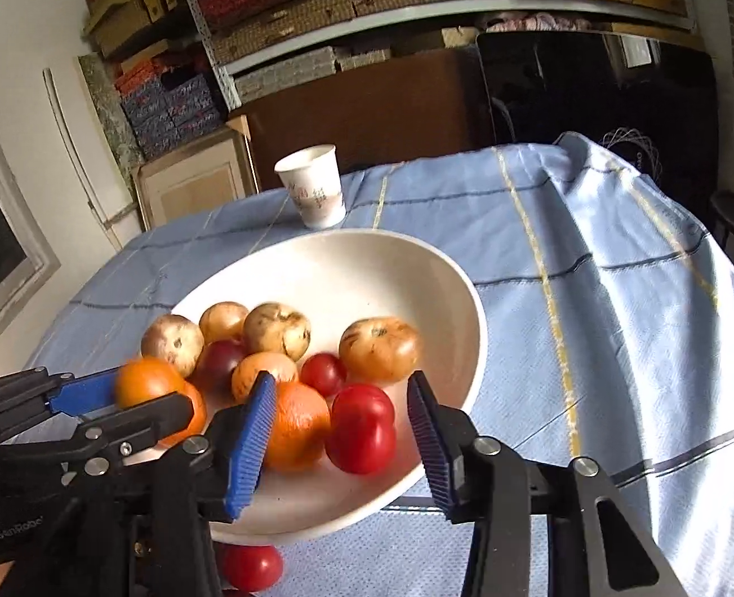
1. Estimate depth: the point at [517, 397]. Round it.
Approximately 18cm.
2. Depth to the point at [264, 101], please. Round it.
Approximately 109cm.
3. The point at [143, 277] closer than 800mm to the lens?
Yes.
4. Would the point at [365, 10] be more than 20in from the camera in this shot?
Yes.
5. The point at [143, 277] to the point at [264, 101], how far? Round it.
Approximately 95cm.
